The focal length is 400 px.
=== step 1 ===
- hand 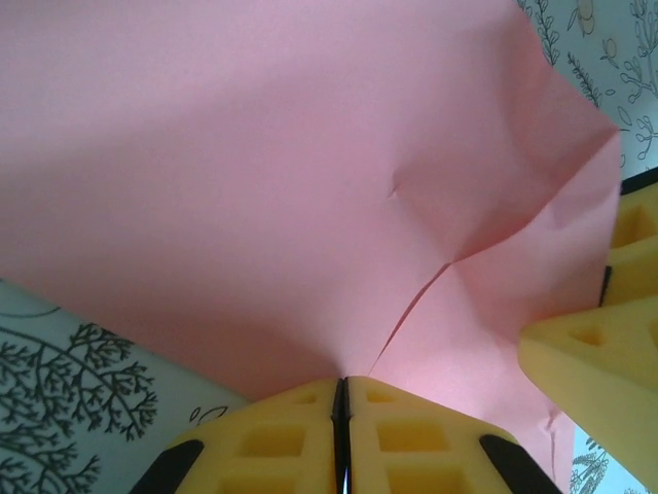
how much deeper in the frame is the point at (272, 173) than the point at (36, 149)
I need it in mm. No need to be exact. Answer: About 21 millimeters.
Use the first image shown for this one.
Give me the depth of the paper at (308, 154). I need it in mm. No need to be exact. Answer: About 89 millimeters.
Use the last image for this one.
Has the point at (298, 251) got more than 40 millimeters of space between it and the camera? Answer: Yep.
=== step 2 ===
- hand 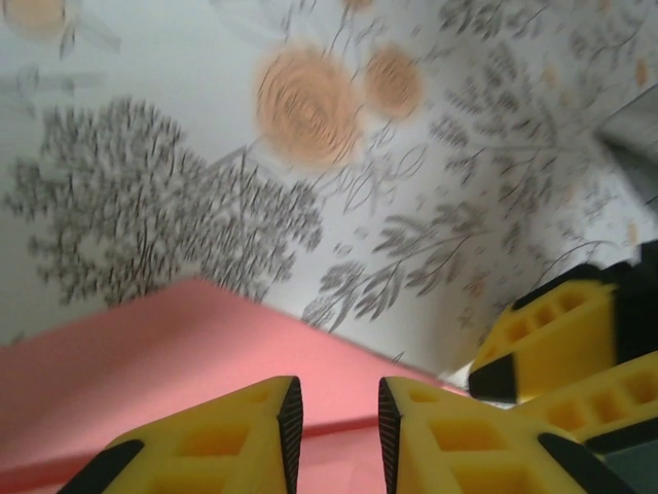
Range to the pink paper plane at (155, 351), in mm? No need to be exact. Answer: About 111 millimeters.
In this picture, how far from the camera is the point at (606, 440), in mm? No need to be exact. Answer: About 111 millimeters.
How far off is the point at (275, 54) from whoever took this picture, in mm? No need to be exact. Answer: About 131 millimeters.
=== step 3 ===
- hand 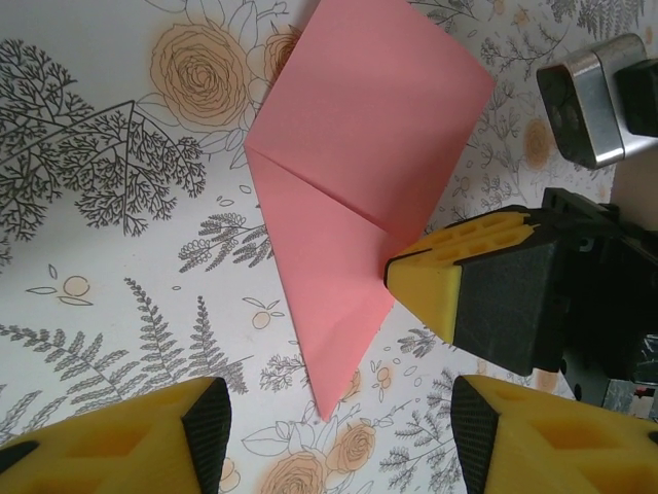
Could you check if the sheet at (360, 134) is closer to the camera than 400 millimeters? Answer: Yep.
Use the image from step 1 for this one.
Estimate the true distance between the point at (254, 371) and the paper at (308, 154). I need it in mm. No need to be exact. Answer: About 48 millimeters.
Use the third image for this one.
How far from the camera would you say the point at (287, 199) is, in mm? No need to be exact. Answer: About 181 millimeters.
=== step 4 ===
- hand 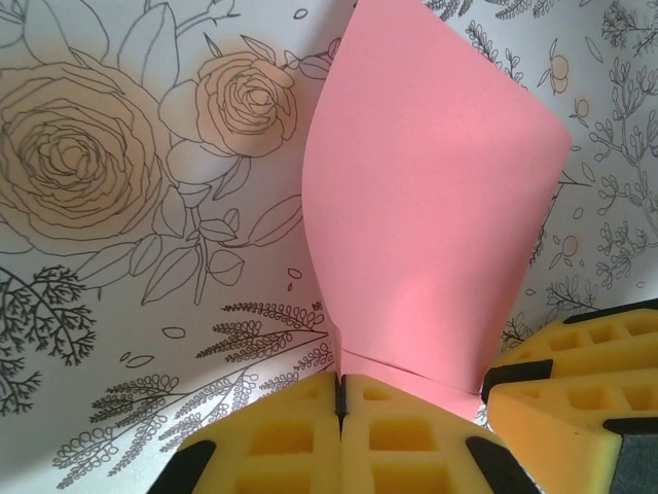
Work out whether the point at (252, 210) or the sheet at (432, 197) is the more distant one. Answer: The sheet at (432, 197).
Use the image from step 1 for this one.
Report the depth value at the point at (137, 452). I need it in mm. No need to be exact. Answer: About 74 millimeters.
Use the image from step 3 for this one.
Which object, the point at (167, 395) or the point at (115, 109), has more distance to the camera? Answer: The point at (115, 109).
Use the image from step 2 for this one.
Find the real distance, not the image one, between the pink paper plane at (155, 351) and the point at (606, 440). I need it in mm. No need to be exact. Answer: About 129 millimeters.
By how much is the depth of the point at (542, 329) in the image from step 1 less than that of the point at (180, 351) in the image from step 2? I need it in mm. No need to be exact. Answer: 30 millimeters.
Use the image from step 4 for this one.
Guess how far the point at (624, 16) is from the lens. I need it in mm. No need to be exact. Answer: About 162 millimeters.
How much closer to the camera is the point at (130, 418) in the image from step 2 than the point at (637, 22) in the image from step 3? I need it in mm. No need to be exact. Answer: 303 millimeters.
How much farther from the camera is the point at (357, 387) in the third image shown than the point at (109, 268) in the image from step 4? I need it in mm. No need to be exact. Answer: 125 millimeters.
